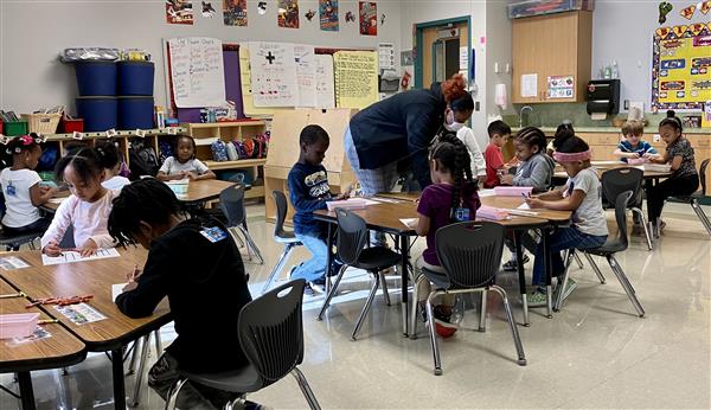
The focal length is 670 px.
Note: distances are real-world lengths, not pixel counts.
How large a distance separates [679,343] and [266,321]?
2.60 metres

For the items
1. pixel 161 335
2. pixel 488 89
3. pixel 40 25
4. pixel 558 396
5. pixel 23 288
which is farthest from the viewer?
pixel 488 89

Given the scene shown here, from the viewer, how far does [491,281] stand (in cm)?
336

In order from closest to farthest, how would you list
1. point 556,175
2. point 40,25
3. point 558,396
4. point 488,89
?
point 558,396, point 556,175, point 40,25, point 488,89

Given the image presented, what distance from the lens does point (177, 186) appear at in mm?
5309

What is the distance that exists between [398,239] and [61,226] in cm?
203

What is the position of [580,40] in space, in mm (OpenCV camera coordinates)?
(3046, -2226, 9062)

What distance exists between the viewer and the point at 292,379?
3.28m

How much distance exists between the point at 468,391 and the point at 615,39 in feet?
24.0

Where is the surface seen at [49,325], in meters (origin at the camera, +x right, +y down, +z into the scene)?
(-0.95, 0.37, 2.08)

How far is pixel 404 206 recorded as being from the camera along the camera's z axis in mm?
4176

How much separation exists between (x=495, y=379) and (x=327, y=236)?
151 centimetres

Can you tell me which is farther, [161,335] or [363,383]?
[161,335]

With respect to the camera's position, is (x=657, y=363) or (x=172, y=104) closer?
(x=657, y=363)

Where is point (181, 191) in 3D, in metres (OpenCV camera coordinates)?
(-1.35, -0.11, 5.18)

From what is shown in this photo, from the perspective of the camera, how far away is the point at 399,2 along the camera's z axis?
35.2 feet

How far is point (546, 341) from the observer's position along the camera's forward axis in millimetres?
3707

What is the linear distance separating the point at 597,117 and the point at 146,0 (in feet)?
20.0

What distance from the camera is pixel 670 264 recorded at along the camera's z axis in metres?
5.27

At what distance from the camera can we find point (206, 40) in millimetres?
8609

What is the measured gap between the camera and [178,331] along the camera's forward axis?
219cm

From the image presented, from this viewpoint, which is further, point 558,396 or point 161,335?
point 161,335

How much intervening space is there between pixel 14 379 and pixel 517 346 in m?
2.56
